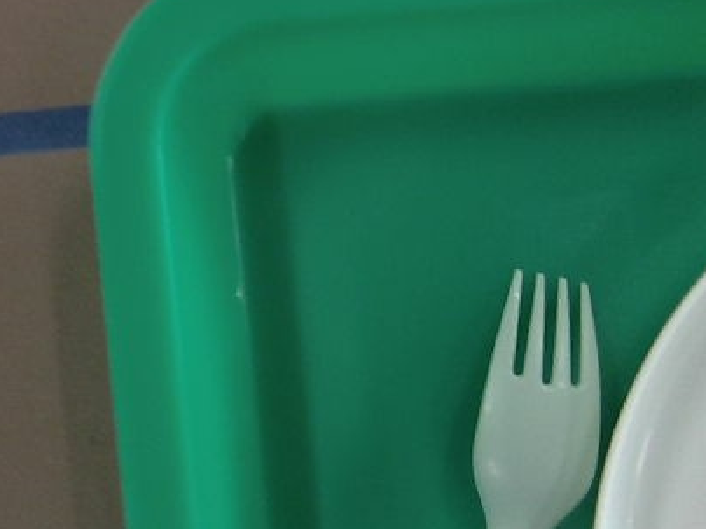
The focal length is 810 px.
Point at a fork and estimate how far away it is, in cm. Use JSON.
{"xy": [535, 426], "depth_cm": 17.6}
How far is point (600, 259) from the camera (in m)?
0.18
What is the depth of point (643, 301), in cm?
18.5
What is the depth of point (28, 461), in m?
0.19
